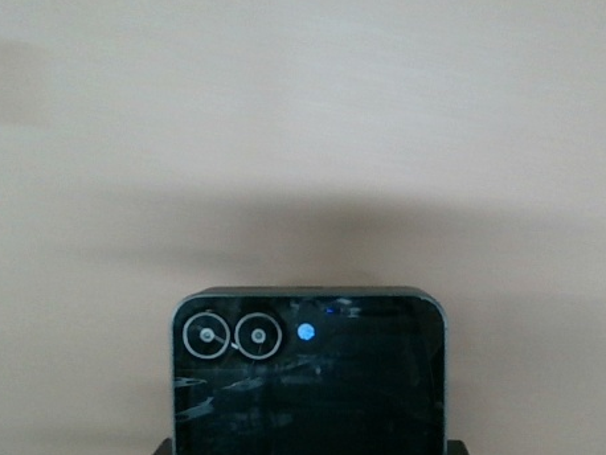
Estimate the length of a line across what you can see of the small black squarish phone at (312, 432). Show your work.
True size ~ 7.0 cm
Edges: (175, 432), (443, 432)
Size in pixels = 443 - 175 = 268 px
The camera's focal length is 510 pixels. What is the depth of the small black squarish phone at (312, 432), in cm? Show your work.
Distance = focal length * true size / size in pixels = 510 * 7.0 / 268 = 13.3 cm
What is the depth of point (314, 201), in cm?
20.2
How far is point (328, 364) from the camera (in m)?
0.132
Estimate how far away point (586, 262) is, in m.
0.207
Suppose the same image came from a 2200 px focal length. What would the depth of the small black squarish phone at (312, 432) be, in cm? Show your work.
Distance = focal length * true size / size in pixels = 2200 * 7.0 / 268 = 57.5 cm
